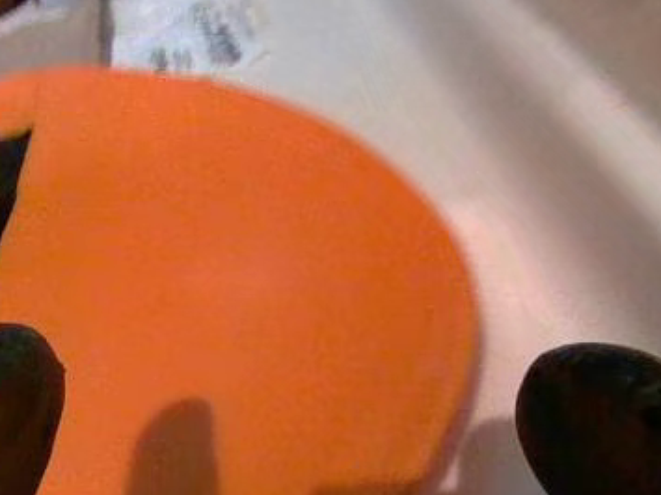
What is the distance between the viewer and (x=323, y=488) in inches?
4.90

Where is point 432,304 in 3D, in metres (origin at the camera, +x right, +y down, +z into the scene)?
(0.019, 0.011, 0.148)

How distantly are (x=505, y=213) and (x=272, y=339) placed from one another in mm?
62

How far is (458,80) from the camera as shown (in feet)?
0.680

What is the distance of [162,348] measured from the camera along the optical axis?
0.525 feet

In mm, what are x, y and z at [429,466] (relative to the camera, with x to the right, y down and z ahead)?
(16, 37, 128)

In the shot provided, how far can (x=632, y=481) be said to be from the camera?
81 mm

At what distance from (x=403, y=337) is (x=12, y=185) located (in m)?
0.148

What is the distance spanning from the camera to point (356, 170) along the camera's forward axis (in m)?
0.184

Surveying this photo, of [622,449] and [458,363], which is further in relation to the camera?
[458,363]

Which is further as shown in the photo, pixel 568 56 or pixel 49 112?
pixel 49 112

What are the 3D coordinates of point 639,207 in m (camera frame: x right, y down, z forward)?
(0.051, -0.006, 0.134)

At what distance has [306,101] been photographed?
245 mm

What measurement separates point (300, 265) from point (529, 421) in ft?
0.248

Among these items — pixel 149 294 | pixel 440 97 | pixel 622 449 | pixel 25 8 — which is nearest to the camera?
pixel 622 449

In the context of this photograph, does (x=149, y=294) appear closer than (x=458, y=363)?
No

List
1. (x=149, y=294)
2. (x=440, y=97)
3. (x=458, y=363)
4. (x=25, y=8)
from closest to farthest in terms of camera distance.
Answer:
(x=458, y=363) < (x=149, y=294) < (x=440, y=97) < (x=25, y=8)

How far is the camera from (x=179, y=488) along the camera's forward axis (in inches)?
5.12

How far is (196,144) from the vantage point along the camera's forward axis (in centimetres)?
21.2

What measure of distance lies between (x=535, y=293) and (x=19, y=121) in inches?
7.07

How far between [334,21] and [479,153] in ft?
0.388

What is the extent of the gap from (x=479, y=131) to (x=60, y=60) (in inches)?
8.09

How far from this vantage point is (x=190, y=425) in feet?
0.463
